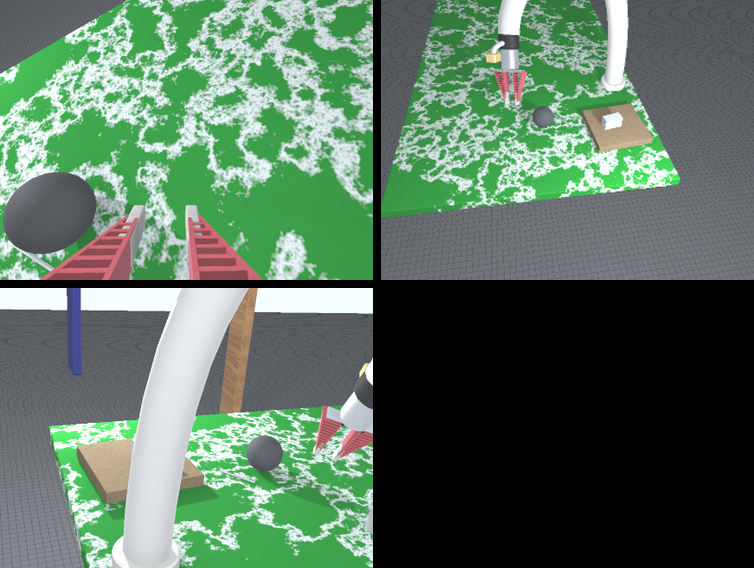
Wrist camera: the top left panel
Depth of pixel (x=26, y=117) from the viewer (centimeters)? Roughly 26.1 cm.
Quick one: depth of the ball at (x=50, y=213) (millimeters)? Close to 144 mm.
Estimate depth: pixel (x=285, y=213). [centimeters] I'd say 16.7 cm.
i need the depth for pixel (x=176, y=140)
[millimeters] Roughly 209 mm.
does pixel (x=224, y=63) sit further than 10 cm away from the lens yes
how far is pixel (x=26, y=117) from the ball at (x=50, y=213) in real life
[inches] Roughly 7.2 in.
